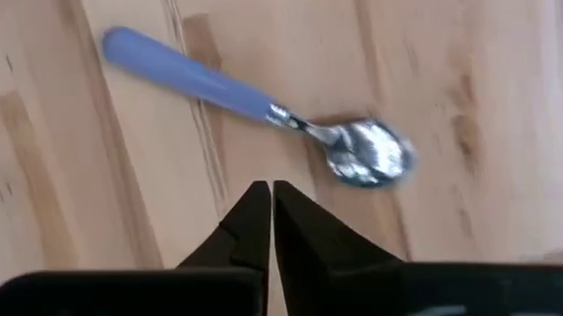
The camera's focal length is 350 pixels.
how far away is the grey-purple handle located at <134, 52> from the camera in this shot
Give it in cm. Around 16.4 cm.
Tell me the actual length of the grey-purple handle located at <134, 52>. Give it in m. Around 0.085 m.
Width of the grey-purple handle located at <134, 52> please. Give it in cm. Around 1.6 cm.
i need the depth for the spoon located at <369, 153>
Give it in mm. Around 173 mm.
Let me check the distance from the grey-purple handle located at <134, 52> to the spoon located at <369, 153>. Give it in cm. Around 12.3 cm.
